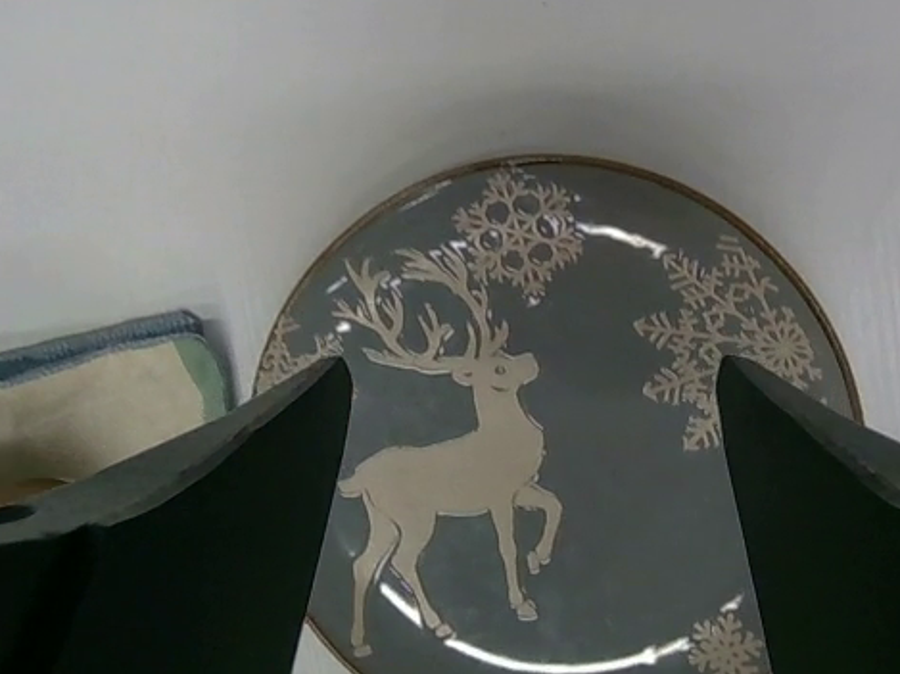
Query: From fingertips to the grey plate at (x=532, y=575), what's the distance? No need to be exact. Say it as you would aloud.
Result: Sixteen centimetres.
